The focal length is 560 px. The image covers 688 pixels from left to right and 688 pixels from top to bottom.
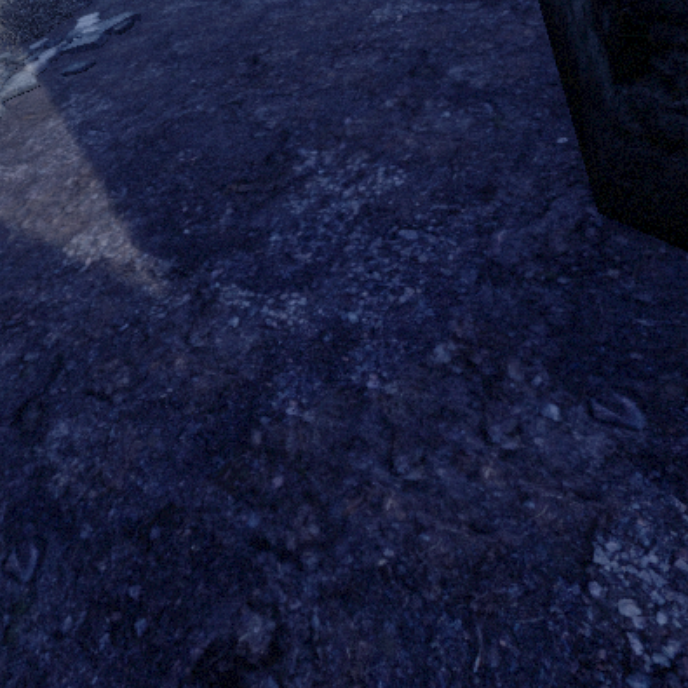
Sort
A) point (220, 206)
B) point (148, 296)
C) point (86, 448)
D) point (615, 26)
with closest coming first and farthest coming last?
point (615, 26) → point (86, 448) → point (148, 296) → point (220, 206)

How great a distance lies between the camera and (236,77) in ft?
15.0

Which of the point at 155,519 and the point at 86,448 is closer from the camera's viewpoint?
the point at 155,519

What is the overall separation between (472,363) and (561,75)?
2148 mm

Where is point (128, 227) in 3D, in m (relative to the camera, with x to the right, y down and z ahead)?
(-1.41, -0.76, 3.44)

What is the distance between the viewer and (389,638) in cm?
172

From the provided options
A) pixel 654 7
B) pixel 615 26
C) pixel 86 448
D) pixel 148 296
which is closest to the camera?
pixel 654 7

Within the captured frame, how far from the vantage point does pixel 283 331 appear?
257 cm

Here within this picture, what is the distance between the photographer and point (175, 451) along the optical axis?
7.47 feet

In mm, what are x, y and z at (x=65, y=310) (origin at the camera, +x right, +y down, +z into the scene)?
(-1597, -192, 3027)

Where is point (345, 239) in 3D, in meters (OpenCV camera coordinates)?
(0.00, -0.56, 2.89)

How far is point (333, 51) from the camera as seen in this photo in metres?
4.45

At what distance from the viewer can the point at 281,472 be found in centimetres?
212

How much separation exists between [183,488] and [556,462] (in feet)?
4.39

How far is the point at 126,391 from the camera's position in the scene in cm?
254

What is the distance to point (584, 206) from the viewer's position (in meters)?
2.67

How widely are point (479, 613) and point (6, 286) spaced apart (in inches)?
126

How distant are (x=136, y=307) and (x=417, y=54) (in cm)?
281

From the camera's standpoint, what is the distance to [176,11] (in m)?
6.30

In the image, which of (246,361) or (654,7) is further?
(246,361)

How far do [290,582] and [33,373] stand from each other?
1783 millimetres

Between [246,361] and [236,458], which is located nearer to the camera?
[236,458]

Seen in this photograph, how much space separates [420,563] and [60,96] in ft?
18.9
